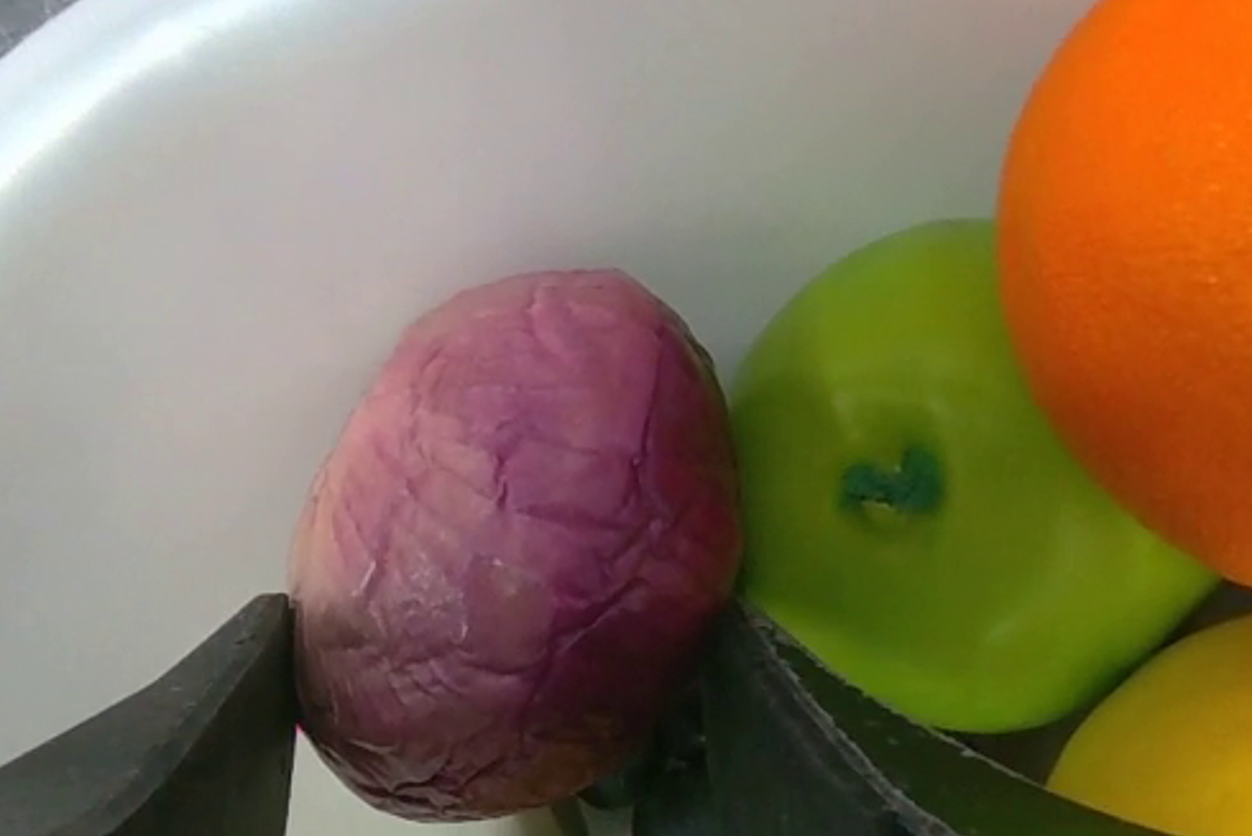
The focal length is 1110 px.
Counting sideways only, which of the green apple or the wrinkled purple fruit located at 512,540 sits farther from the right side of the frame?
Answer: the wrinkled purple fruit
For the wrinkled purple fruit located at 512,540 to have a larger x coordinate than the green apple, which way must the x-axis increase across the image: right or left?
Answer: left
